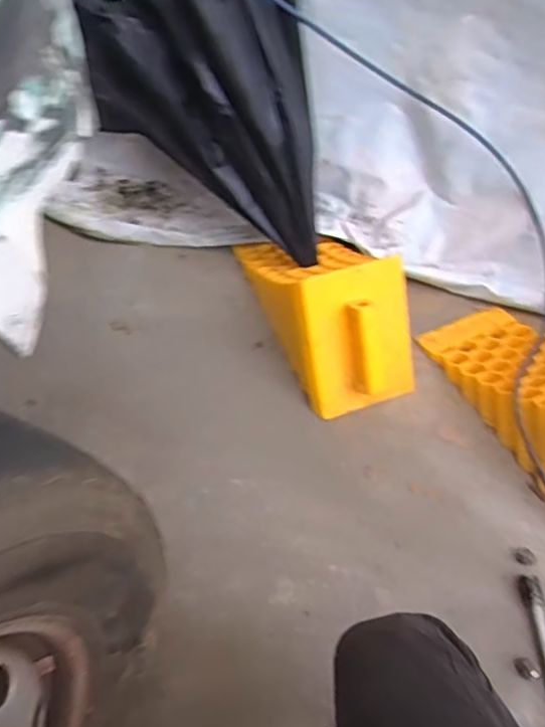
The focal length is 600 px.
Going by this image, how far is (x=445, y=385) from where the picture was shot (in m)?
1.052

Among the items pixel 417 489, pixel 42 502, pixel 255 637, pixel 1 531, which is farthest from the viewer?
pixel 417 489

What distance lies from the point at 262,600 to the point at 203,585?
0.085m

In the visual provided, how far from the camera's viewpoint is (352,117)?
3.908 feet

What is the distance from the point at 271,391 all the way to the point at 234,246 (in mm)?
368

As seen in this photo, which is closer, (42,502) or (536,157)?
(42,502)

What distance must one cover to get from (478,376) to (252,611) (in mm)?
516

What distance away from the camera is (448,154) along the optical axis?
1.162 m

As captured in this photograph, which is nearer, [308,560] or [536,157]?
[308,560]

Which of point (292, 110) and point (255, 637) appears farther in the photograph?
point (292, 110)

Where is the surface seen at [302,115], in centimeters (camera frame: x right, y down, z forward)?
(5.0, -41.8, 99.7)

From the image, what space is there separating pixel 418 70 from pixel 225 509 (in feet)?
2.821

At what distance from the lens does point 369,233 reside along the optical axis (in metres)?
1.223

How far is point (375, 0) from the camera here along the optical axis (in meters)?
1.051

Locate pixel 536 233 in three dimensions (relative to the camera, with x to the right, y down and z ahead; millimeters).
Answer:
(510, -250, 1137)

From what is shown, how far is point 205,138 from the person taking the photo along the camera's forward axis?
101.1cm

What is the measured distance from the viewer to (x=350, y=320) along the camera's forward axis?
93.5cm

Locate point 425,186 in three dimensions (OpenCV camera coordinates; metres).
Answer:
(0.314, -0.362, 1.209)

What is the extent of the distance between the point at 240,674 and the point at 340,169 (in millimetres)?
958

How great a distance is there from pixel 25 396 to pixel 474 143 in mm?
945

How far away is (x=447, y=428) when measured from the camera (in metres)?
1.005

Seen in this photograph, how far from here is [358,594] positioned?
0.834 meters

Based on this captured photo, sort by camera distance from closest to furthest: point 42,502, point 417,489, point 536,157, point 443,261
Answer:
point 42,502, point 417,489, point 536,157, point 443,261
